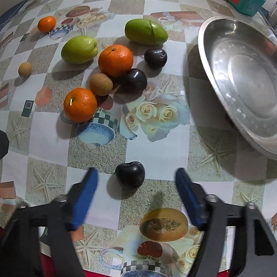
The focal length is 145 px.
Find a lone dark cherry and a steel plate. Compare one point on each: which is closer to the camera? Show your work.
Lone dark cherry: pixel (130, 175), depth ≈ 12.3 cm
Steel plate: pixel (251, 84), depth ≈ 15.4 cm
Compare the depths: 12.3 < 15.4
Closer: lone dark cherry
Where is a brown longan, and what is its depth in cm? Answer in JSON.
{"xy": [101, 84], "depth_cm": 13.8}
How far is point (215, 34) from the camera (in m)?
0.154
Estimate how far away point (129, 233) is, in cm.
12.7
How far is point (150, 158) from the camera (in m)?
0.146
